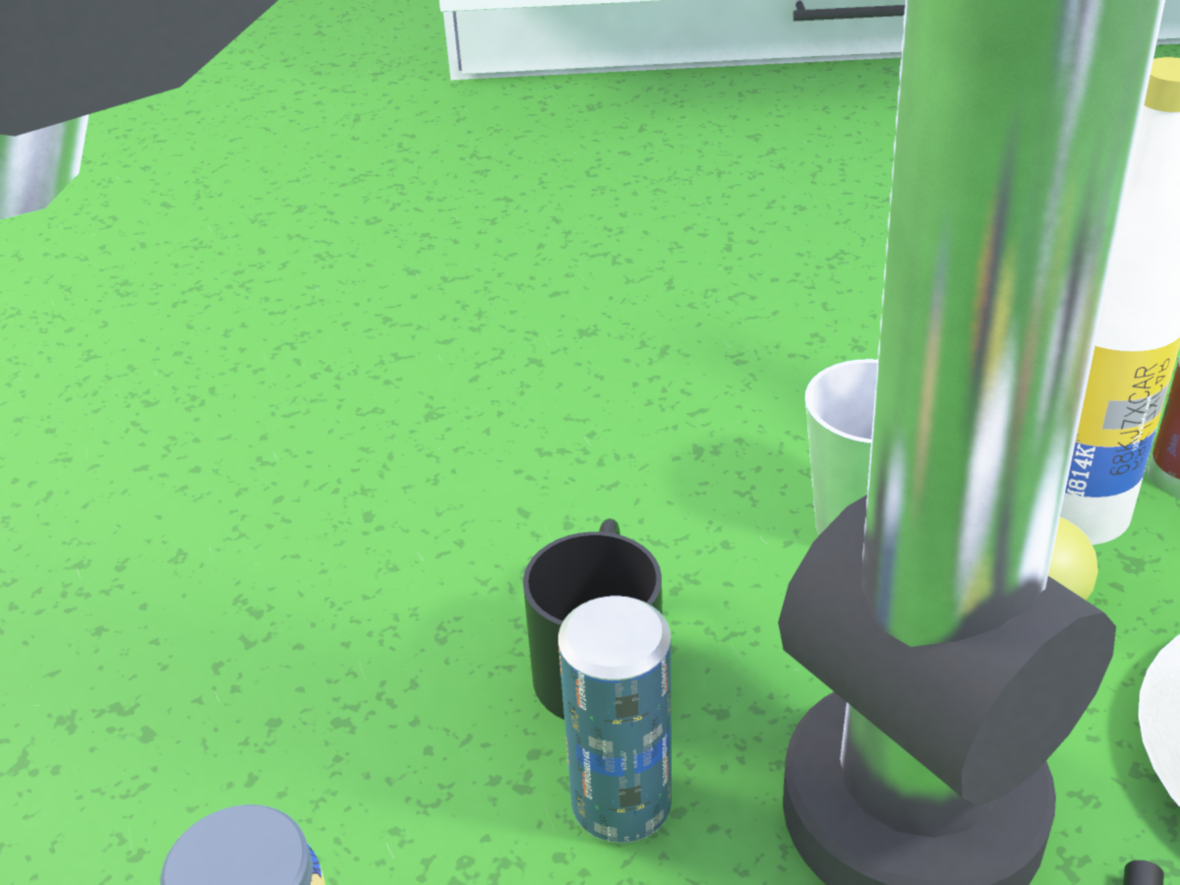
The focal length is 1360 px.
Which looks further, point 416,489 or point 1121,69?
point 416,489

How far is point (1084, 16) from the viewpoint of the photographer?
398 millimetres

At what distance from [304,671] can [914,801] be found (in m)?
0.363

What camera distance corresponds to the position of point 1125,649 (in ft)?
2.607

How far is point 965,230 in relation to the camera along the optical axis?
45.1 cm

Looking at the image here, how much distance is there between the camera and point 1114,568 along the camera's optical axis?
84.6 cm

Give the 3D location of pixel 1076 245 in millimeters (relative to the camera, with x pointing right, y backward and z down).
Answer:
(161, -452, -65)

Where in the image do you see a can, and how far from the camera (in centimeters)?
(618, 717), 63.9 centimeters

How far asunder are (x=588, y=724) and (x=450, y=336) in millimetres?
494

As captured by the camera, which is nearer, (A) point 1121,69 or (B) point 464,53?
(A) point 1121,69

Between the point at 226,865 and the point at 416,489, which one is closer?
the point at 226,865

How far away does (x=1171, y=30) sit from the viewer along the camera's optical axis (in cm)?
143.6

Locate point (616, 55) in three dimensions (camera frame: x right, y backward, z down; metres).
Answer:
(0.027, -1.437, -0.408)

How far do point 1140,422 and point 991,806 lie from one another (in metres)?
0.268

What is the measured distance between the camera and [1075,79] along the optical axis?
0.411 metres

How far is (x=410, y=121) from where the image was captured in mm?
1385

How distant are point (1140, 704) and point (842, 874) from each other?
20.3cm

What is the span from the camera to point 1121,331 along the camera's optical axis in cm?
76.4
